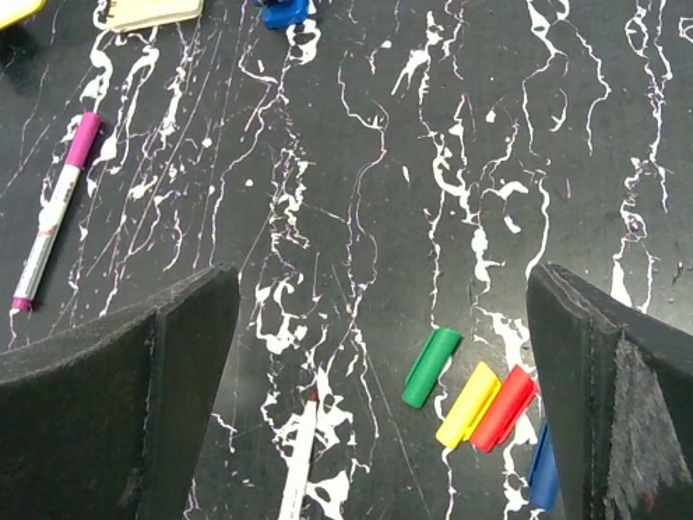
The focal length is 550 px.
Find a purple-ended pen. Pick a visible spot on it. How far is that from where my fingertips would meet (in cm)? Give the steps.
Where the fingertips would meet: at (381, 274), depth ≈ 14.9 cm
Purple-ended pen: at (52, 214), depth ≈ 36.6 cm
Ahead = object depth - fingertip depth = 36.6 - 14.9 = 21.7 cm
Right of the fingertips ≈ -23.4 cm
Down from the fingertips ≈ -1.5 cm
Straight-line distance = sqrt(ahead^2 + right^2 + down^2) = sqrt(21.7^2 + (-23.4)^2 + (-1.5)^2) = 31.9 cm
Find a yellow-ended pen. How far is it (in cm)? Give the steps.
Position in the image: (484, 385)
Opposite edges: (446, 446), (492, 371)
Apparent span = sqrt((492 - 446)^2 + (446 - 371)^2) = 88 px
Physical span ≈ 4.1 cm
Distance from the camera = focal length * physical span / apparent span = 550 * 4.1 / 88 = 25.6 cm
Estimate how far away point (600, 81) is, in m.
0.312
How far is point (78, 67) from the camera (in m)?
0.424
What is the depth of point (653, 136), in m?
0.293
